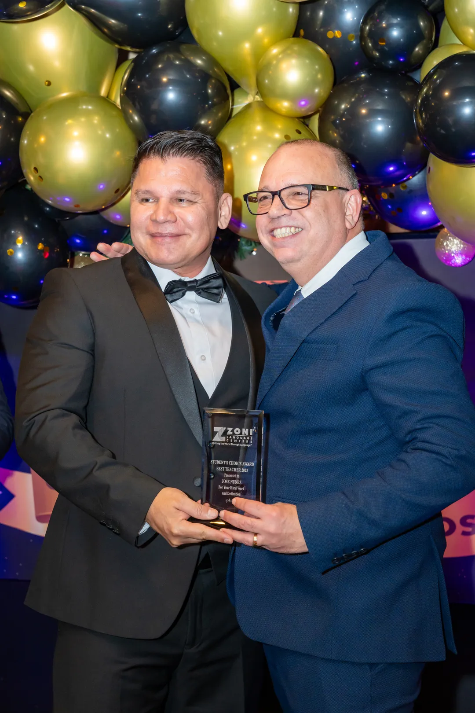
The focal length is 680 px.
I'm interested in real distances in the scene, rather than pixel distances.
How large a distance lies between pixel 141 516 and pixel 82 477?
18 centimetres

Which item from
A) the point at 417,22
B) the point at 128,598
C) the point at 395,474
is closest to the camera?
the point at 395,474

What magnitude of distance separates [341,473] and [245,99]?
1621 mm

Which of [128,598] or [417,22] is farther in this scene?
[417,22]

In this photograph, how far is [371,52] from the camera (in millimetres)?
2160

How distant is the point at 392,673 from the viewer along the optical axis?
1505 millimetres

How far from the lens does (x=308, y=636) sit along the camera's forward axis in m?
1.51

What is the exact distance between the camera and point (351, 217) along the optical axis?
1767mm

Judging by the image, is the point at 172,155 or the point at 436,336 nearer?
the point at 436,336

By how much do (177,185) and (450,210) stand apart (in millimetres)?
884

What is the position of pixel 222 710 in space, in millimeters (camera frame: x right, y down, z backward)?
(-41, 992, -1894)

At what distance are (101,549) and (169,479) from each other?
248 mm

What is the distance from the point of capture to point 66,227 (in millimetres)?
2736

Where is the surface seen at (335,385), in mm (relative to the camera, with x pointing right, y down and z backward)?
(220, 65, -1519)

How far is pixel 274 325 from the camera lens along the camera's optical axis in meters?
1.87

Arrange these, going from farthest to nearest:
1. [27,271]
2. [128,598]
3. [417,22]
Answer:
[27,271]
[417,22]
[128,598]

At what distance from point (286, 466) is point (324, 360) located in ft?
0.87

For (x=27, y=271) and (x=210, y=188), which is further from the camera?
(x=27, y=271)

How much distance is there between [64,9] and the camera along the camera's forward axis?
7.91ft

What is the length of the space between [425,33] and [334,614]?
174 centimetres

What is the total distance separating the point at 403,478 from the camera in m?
1.38

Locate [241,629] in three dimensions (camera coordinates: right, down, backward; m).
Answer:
(0.01, 0.69, -1.71)

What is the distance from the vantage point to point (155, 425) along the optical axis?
1.72 meters
